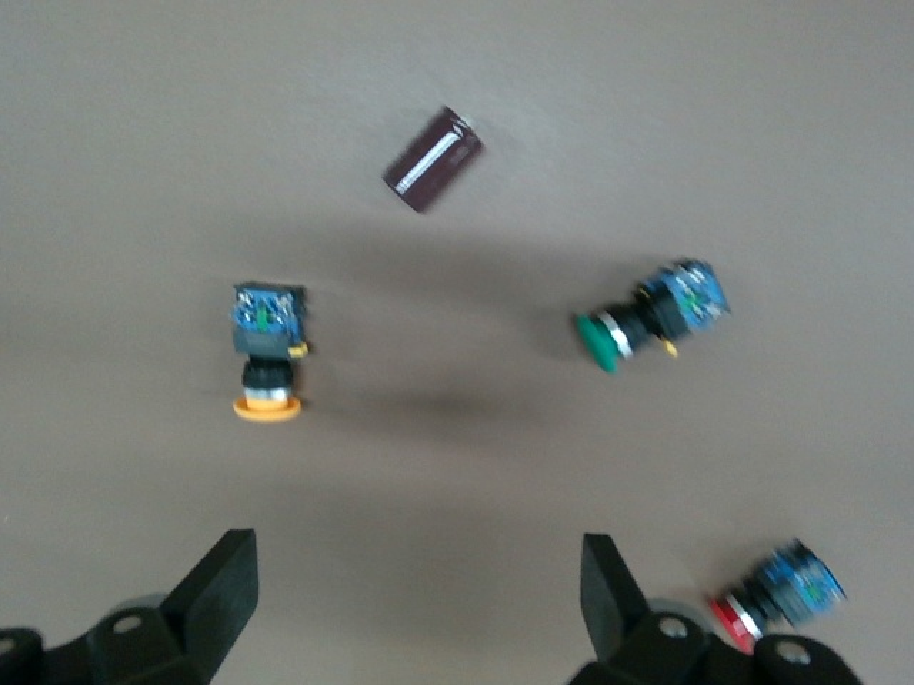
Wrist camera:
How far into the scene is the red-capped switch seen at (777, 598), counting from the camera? 14.3 inches
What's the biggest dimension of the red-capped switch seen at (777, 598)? 3.1 inches
